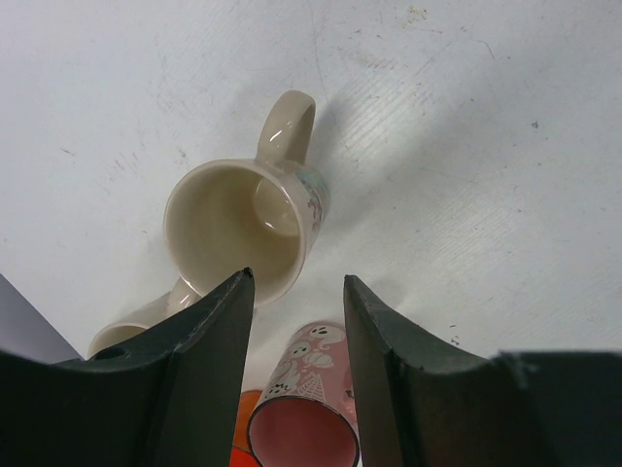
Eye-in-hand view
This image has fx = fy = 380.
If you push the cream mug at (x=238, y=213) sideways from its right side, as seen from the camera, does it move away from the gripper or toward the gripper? Away from the gripper
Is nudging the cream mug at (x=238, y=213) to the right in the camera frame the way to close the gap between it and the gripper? Yes
